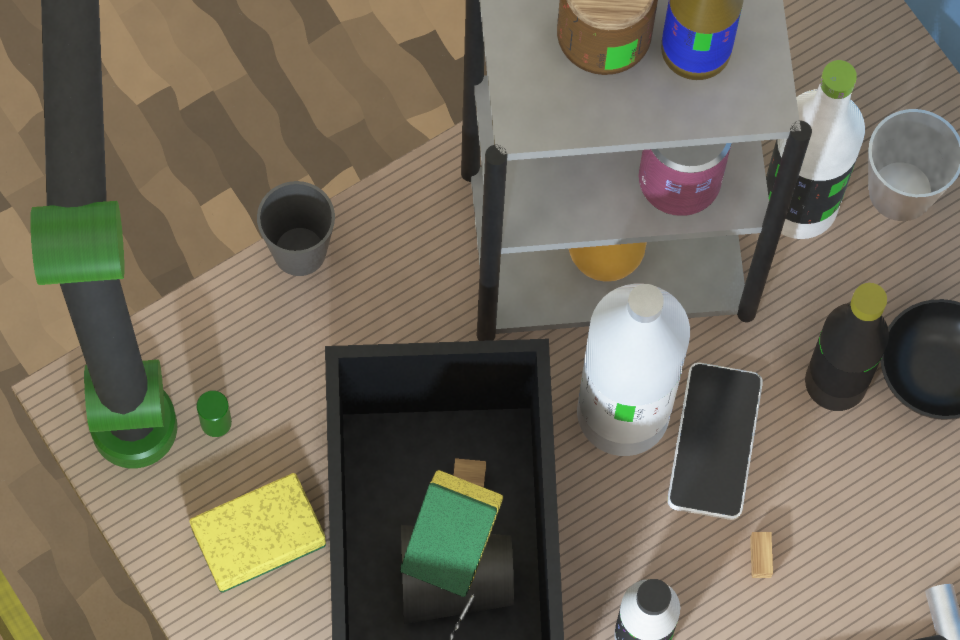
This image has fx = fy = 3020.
How far is the block seen at 761,555 from me, looking through this camera? Tell me briefly.
Answer:
Its depth is about 2.79 m.
Any idea how far the block seen at 761,555 is from the sponge seen at 451,533? Tell me briefly.
Answer:
Looks like 0.32 m.
Checking: how far is the cup seen at 296,226 from my camera right now? Tell me briefly.
Answer:
Close to 2.91 m.
is the camera less than 4 m away from the sponge seen at 451,533
Answer:
yes
Estimate the camera's range to point 910,318. Tell me briefly.
Answer:
The depth is 2.87 m.
dist the cup seen at 296,226 to point 660,626? Tell me briefly.
Answer:
I get 0.55 m.
What's the distance from my viewpoint to point 660,626? Tell me briefly.
Answer:
Maybe 2.67 m.
What's the 3D distance point 90,307 to point 910,318? Tell me briefly.
Answer:
Looks like 0.84 m.
